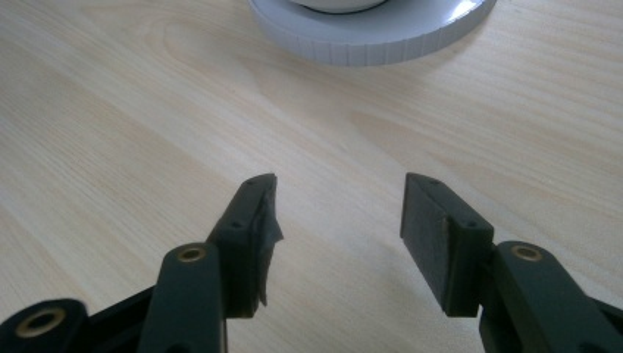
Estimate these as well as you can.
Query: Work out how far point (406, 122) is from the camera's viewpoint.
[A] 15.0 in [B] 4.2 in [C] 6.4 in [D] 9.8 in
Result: [C]
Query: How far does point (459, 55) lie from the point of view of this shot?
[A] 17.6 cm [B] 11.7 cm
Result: [A]
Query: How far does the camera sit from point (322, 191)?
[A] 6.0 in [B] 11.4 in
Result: [A]
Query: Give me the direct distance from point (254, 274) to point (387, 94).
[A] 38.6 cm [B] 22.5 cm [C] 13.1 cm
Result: [C]
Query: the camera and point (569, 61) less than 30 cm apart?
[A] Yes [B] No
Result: [A]
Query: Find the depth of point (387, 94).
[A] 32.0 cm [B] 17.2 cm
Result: [B]
